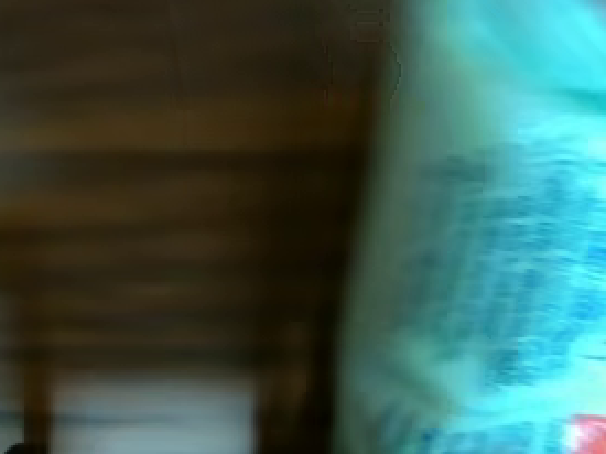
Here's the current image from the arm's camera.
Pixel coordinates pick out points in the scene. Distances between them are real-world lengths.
(1) Tell me the distance between point (x=503, y=408) and point (x=569, y=380).
Solution: 0.008 m
(2) Tell me the distance between point (x=444, y=9) and point (x=466, y=124).
Solution: 0.013 m
(3) Tell me the distance between point (x=516, y=287) and point (x=552, y=126).
Solution: 0.019 m
(4) the depth at point (x=448, y=155)?
Solution: 0.086 m
(5) how far away is point (x=569, y=380) from the camera in this shot
Solution: 0.095 m
(6) How far from the camera would you say point (x=503, y=408) is?
Solution: 0.094 m
(7) distance camera point (x=444, y=9)
Solution: 0.083 m
